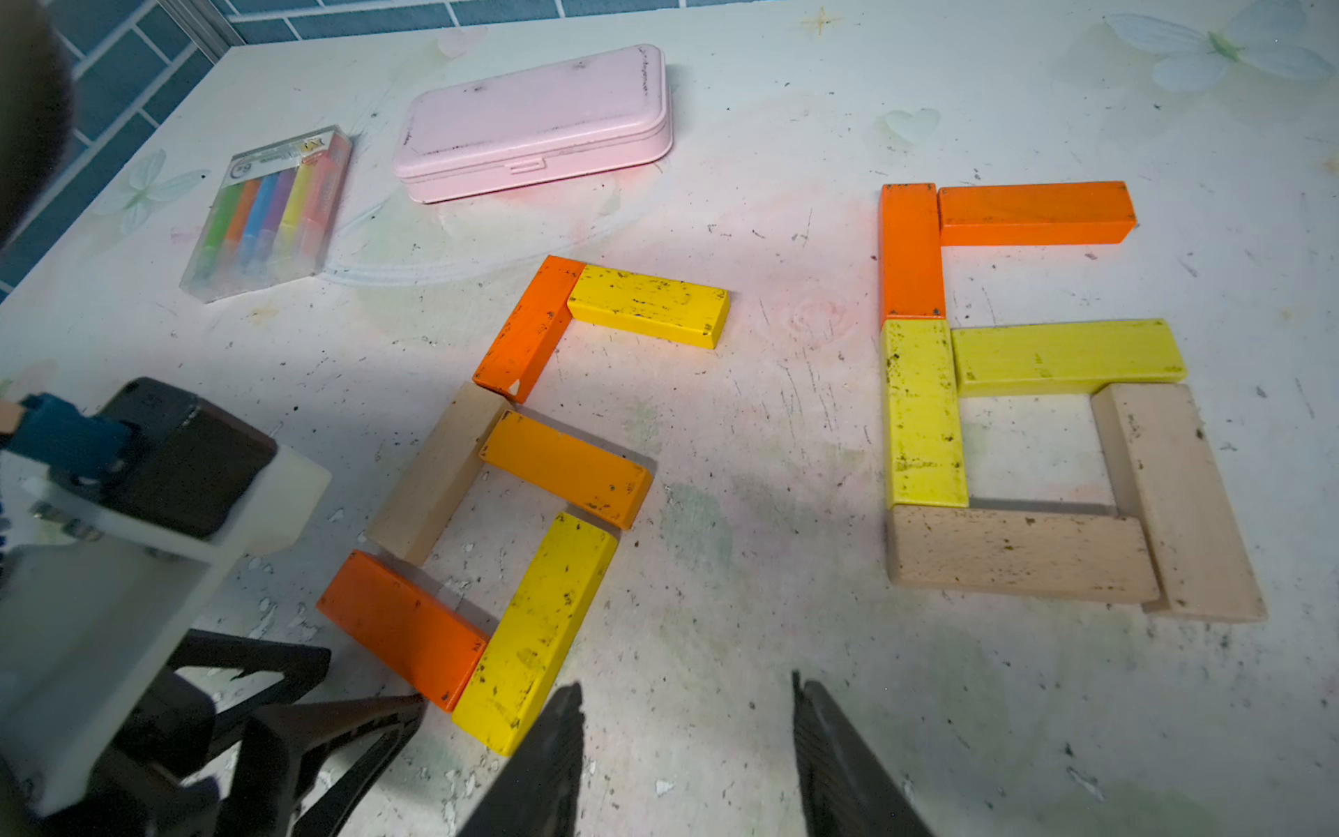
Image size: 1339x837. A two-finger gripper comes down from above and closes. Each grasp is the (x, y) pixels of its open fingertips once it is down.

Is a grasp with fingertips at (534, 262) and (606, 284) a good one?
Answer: No

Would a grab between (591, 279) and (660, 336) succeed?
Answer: No

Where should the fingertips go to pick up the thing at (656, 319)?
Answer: [[490, 501], [552, 402]]

